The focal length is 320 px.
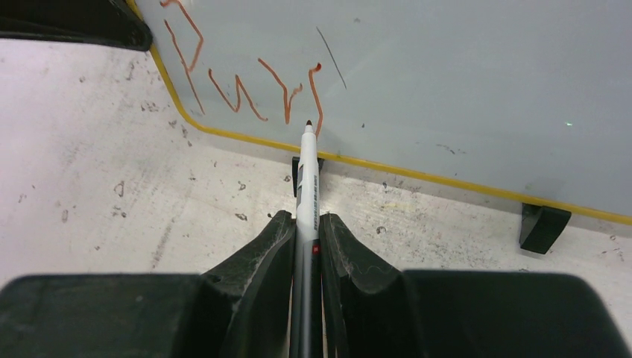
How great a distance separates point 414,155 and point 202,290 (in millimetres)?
165

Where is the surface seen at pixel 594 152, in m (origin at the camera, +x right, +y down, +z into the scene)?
(0.124, -0.011, 0.141)

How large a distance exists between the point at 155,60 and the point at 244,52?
0.231 feet

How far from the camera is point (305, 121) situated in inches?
7.65

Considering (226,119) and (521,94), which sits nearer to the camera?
(521,94)

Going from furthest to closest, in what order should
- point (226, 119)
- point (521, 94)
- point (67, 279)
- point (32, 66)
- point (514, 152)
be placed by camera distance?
point (32, 66)
point (226, 119)
point (514, 152)
point (521, 94)
point (67, 279)

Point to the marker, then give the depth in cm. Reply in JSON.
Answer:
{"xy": [307, 171], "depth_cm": 15.0}

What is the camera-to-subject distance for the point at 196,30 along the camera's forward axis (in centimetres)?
17.2

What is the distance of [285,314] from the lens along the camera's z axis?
0.090m

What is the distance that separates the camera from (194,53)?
186 millimetres

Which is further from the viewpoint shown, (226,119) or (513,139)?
(226,119)

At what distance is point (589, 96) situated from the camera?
0.407ft

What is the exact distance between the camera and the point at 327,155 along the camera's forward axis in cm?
21.0

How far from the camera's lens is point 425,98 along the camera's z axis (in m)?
0.152

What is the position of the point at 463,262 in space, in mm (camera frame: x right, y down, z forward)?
(92, 51, 196)

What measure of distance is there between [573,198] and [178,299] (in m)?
0.196

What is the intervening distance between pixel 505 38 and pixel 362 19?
5.5cm

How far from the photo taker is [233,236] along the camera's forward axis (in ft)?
0.788
